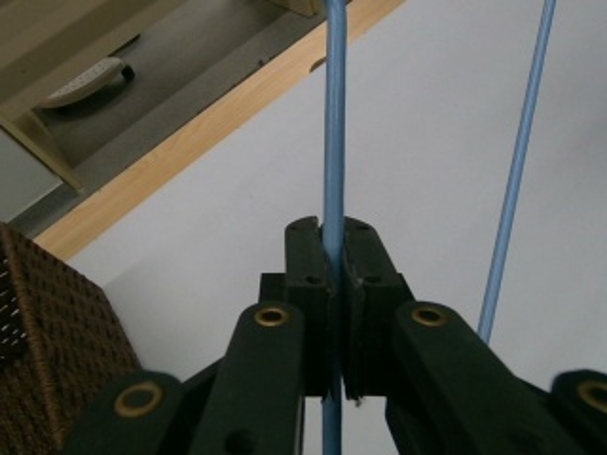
The distance from the camera to the point at (55, 59) is 45.2 in.
In this photo, of the point at (467, 294) and the point at (325, 319), the more distant one is the point at (467, 294).
Between the point at (518, 361) and the point at (530, 226), the one closer to the camera is the point at (518, 361).
